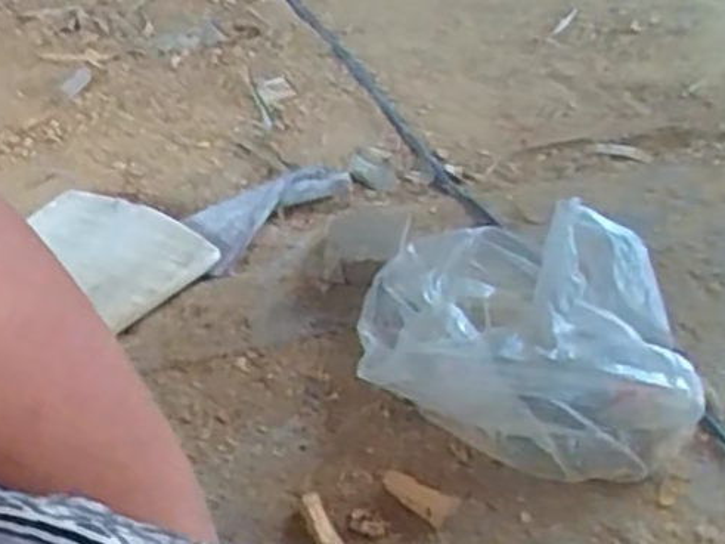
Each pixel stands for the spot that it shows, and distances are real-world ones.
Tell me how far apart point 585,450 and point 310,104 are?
1.672 feet

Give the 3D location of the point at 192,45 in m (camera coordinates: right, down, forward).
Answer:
(-0.197, -0.264, 1.040)

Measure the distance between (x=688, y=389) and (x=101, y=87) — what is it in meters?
0.679

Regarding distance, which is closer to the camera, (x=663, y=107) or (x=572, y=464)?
(x=572, y=464)

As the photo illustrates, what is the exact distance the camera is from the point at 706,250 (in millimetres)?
736

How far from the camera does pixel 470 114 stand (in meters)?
0.945

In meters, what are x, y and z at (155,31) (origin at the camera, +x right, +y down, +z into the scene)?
(-0.251, -0.292, 1.089)

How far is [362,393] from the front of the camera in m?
0.611

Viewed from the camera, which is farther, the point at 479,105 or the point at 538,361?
the point at 479,105

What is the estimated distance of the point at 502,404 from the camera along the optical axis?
0.576 metres

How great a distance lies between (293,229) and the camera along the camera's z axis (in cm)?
75.9

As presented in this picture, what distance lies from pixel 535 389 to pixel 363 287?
0.530 feet

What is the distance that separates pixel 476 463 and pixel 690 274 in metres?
0.272

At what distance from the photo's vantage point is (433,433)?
0.585 metres

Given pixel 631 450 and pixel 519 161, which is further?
pixel 519 161

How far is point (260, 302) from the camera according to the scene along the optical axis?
67.8cm

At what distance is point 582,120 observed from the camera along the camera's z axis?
0.946 m

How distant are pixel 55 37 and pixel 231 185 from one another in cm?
40.4

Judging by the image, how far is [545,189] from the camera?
816mm

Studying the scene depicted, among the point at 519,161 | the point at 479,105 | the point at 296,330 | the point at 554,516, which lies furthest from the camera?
the point at 479,105

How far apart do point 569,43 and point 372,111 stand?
12.97 inches

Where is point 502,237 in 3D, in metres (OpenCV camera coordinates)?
(0.106, -0.026, 0.666)

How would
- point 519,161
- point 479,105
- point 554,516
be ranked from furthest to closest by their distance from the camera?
point 479,105, point 519,161, point 554,516
